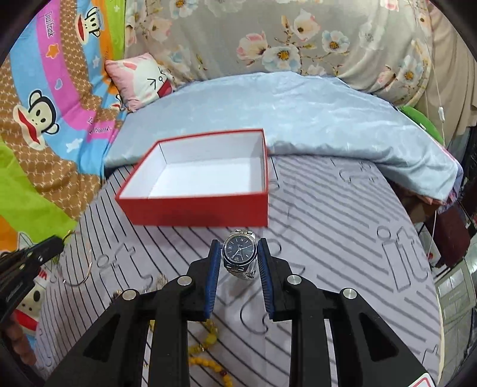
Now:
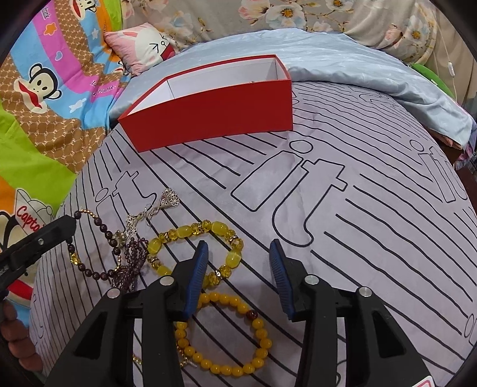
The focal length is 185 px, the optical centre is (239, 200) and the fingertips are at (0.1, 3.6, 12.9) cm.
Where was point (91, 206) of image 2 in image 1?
[94, 270]
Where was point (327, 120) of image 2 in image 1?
[301, 214]
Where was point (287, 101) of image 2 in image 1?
[263, 208]
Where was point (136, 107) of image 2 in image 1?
[129, 184]
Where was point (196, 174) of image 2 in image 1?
[184, 268]
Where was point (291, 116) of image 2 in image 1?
[266, 218]
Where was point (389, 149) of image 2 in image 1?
[351, 245]
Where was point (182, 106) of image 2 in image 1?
[172, 204]
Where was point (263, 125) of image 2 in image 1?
[242, 223]
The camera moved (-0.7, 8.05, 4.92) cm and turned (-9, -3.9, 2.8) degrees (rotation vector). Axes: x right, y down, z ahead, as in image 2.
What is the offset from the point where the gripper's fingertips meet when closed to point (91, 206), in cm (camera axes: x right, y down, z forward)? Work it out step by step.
Same point in image 1: (94, 270)
Lens distortion: too large to triangulate
Estimated depth ≈ 20.0 cm
Right of the camera ≈ -20.8 cm
Down from the camera ≈ 0.9 cm
From the fingertips = (right, down, depth) - fingertips = (-20.8, 0.9, 20.0) - (0.1, 3.6, 12.9) = (-20.9, -2.7, 7.1) cm
Between the fingers? no
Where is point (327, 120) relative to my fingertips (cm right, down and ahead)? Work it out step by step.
Same point in image 1: (301, 214)
Lens distortion: too large to triangulate
Estimated depth ≈ 20.8 cm
Right of the camera ≈ 11.7 cm
Down from the camera ≈ -10.6 cm
From the fingertips = (right, down, depth) - fingertips = (11.7, -10.6, 20.8) - (0.1, 3.6, 12.9) = (11.6, -14.2, 7.9) cm
Between the fingers? no
